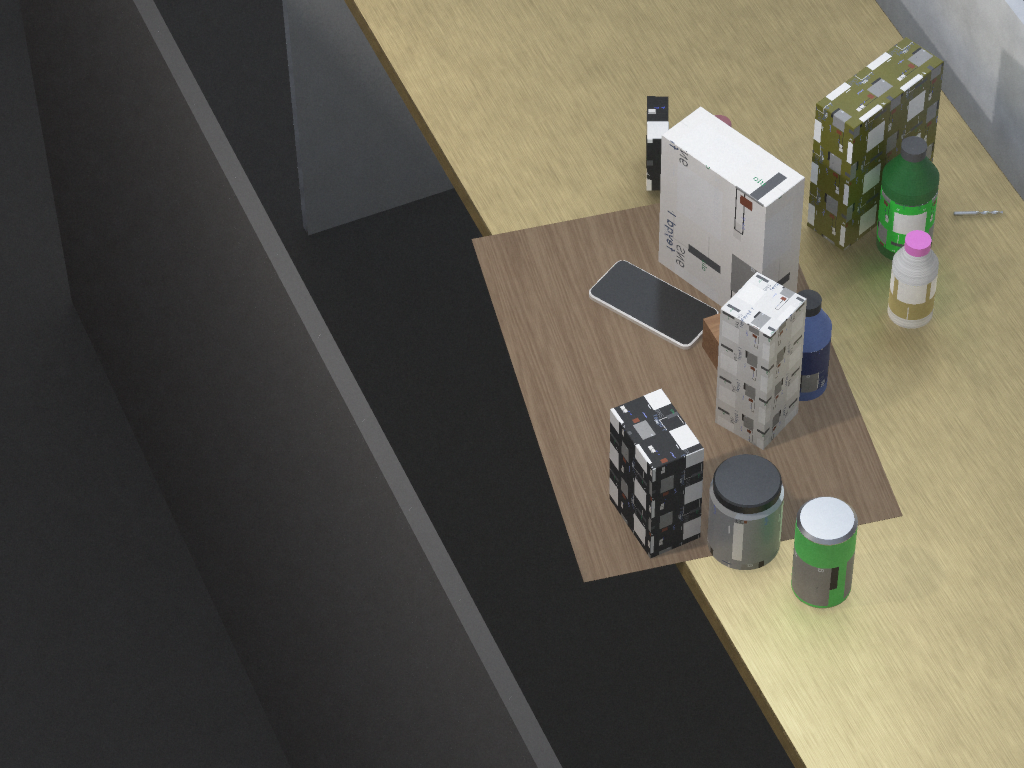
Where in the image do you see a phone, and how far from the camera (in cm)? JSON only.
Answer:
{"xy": [652, 304], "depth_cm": 393.0}

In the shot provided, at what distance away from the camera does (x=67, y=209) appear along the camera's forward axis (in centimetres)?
462.0

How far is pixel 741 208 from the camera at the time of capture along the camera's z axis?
3.78 metres

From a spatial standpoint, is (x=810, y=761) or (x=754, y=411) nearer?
(x=810, y=761)

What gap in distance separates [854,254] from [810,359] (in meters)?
0.25

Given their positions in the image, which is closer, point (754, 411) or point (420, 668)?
point (420, 668)

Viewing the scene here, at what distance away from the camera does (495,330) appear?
482.8 centimetres

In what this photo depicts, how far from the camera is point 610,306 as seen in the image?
3.93 m

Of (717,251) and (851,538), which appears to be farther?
(717,251)

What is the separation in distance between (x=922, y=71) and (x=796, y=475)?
1.666 feet

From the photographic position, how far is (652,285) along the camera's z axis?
155.50 inches

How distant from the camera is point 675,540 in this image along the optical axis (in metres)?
3.69

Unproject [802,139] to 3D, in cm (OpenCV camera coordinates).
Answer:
(35.8, -30.1, 411.4)

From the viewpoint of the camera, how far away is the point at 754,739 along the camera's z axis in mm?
4361

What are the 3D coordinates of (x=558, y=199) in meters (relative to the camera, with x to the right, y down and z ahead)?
(0.056, -0.224, 4.055)

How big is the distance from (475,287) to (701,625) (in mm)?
687

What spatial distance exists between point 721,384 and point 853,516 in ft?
0.88

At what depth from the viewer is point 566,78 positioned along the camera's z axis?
4.19 m
